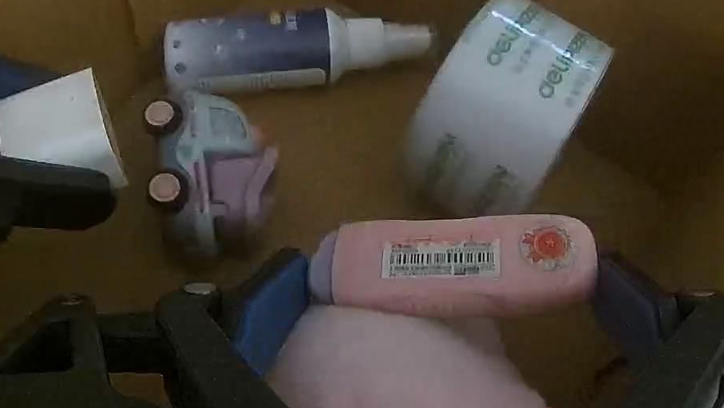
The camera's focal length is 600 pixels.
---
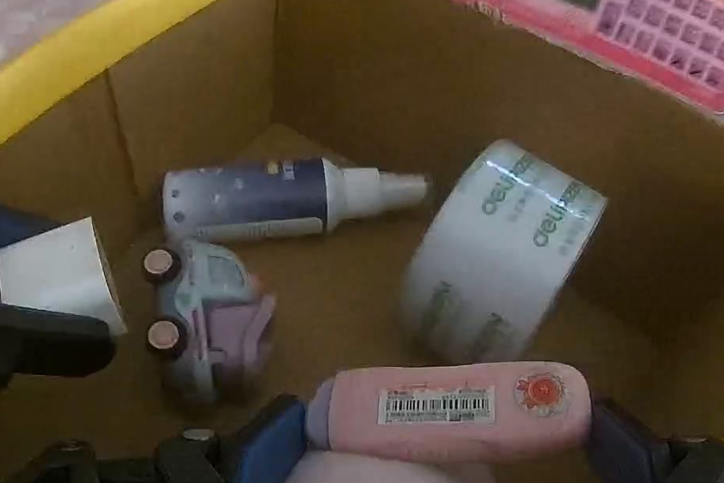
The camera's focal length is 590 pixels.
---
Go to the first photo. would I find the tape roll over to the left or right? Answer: Right
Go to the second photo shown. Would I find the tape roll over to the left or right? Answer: Right
